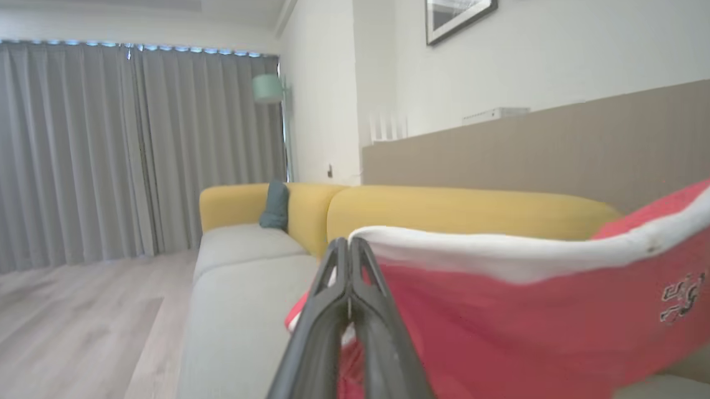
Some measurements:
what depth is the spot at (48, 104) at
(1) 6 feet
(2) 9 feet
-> 2
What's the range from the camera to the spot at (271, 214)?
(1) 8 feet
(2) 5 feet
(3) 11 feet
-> 1
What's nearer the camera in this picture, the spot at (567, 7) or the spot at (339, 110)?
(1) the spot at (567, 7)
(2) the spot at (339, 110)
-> 1
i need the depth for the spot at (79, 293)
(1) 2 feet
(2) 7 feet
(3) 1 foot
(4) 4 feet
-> 2
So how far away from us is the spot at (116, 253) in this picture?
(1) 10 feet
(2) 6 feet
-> 1
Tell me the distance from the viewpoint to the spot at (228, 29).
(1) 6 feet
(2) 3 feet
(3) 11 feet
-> 3
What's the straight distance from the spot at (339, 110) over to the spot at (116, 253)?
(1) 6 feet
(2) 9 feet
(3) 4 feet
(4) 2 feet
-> 2
